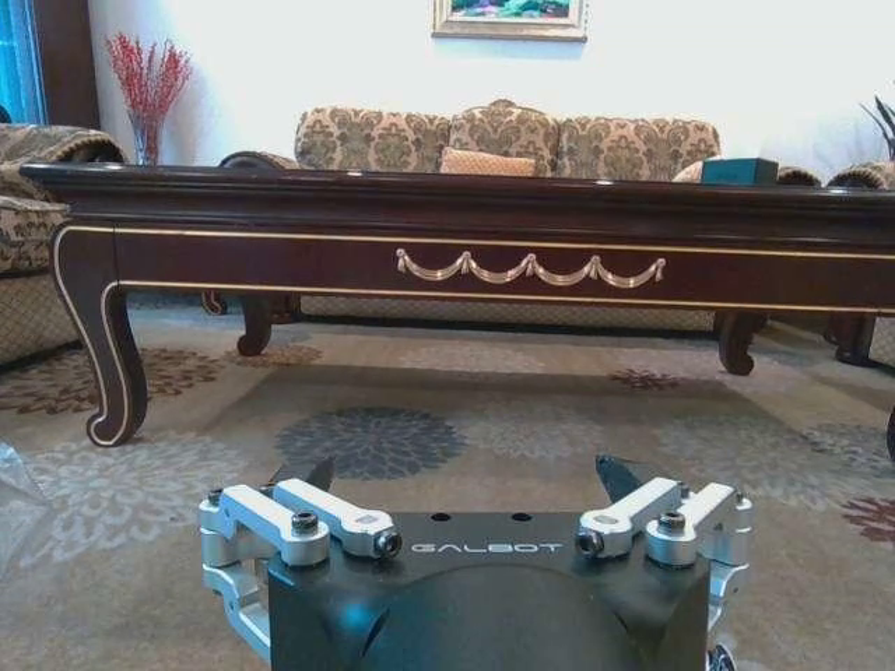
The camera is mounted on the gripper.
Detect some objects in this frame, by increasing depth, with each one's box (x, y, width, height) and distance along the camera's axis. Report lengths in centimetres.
1. dark wooden coffee table: [22, 164, 873, 282]; 92.3 cm
2. teal box: [701, 158, 78, 27]; 121.7 cm
3. patterned armchair: [828, 162, 67, 204]; 183.6 cm
4. beige cushion: [441, 148, 95, 28]; 262.0 cm
5. beige cushion: [557, 116, 163, 64]; 262.6 cm
6. beige cushion: [448, 99, 110, 77]; 266.6 cm
7. floral patterned sofa: [221, 99, 501, 232]; 267.6 cm
8. beige cushion: [295, 106, 155, 67]; 267.6 cm
9. glass vase: [130, 113, 31, 53]; 283.4 cm
10. red dried flower: [106, 32, 86, 92]; 283.5 cm

